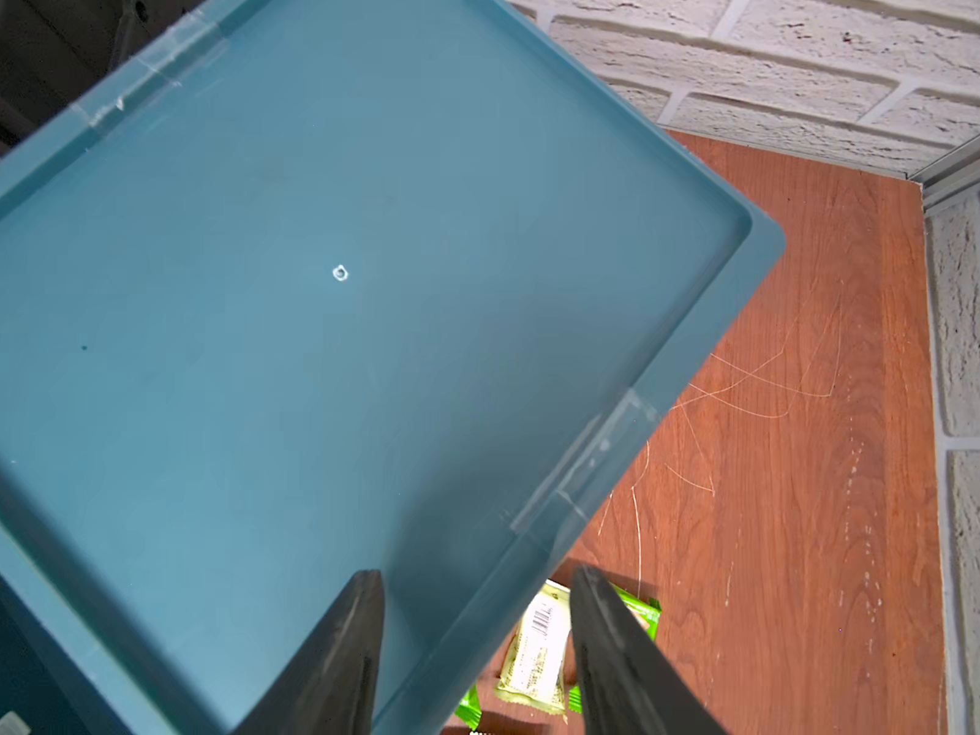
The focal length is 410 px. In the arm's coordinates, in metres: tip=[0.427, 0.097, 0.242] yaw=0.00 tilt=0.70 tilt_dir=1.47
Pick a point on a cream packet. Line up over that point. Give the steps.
Cream packet: at (538, 650)
Spot straight below the gripper: (484, 590)
Error right in the picture ≈ 0.052 m
Error up in the picture ≈ -0.086 m
Picture right, in the arm's axes = (cos(yaw), sin(yaw)) = (cos(0.00), sin(0.00)) = (1.000, 0.000)
Picture up, in the arm's axes = (-sin(yaw), cos(yaw)) = (0.000, 1.000)
Move = error right * picture right + error up * picture up = 0.052 * (1.000, 0.000) + (-0.086) * (0.000, 1.000) = (0.052, -0.086) m
Target = tip + move = (0.427, 0.097) + (0.052, -0.086) = (0.479, 0.011) m
Length of the move = sqrt(0.052^2 + (-0.086)^2) = 0.100 m
Lined up already (within 0.02 m)? 0.100 >= 0.02, so no
